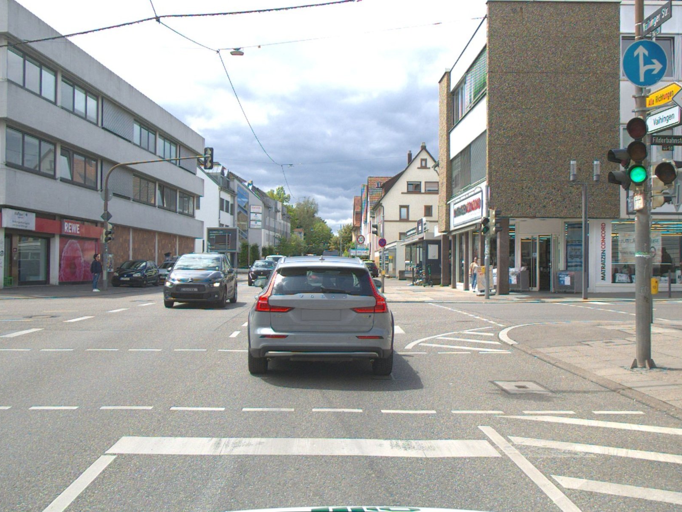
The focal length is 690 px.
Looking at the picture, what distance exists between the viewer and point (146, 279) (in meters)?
38.0

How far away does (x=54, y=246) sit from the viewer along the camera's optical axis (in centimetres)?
3564

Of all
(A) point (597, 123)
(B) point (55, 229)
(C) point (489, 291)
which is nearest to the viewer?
(C) point (489, 291)

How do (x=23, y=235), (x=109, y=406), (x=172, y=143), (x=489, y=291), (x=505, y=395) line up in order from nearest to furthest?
(x=109, y=406) → (x=505, y=395) → (x=489, y=291) → (x=23, y=235) → (x=172, y=143)

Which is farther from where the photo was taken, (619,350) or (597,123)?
(597,123)

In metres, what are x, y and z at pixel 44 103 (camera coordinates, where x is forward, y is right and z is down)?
(33.10, -14.34, -7.02)

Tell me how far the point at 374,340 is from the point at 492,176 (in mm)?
19743

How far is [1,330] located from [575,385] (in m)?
11.4

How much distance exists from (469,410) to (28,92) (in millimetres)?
31730

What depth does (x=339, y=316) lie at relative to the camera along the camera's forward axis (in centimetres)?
794

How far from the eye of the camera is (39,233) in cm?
3310

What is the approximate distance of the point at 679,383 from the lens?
26.3 ft

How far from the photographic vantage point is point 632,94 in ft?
88.1

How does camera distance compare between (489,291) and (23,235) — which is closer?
(489,291)

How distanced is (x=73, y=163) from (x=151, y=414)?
34.3 meters

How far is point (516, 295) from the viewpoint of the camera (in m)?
26.3

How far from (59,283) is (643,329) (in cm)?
3080

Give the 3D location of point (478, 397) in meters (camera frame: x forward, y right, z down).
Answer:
(7.56, 1.50, 1.47)

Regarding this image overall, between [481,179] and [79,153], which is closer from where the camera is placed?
[481,179]

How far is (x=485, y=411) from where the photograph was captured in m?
6.90

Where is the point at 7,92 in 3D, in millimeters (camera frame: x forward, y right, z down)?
(29885, -14607, -6827)

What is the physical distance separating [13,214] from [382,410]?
92.3ft

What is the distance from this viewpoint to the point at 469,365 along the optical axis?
979 centimetres
